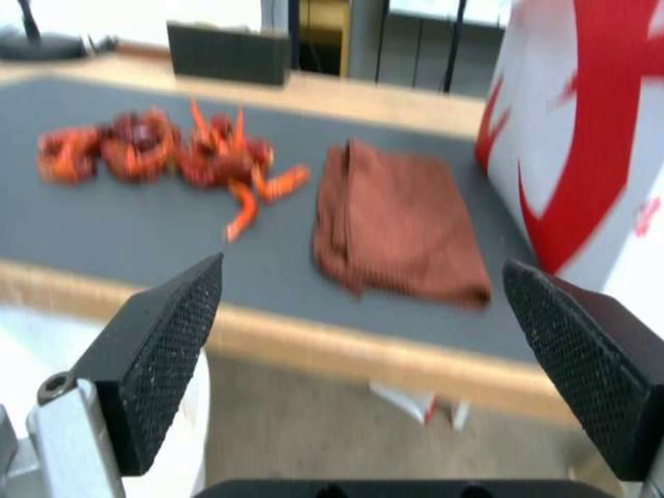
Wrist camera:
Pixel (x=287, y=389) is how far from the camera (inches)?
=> It's 42.3 in away.
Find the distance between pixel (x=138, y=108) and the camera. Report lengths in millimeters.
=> Estimated at 517 mm.
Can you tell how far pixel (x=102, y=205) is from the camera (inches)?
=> The camera is 12.2 in from pixel (x=102, y=205).
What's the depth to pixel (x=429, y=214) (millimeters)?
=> About 324 mm from the camera.
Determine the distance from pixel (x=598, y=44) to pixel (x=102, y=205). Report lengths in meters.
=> The distance is about 0.417 m.
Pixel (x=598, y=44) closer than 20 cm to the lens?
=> No
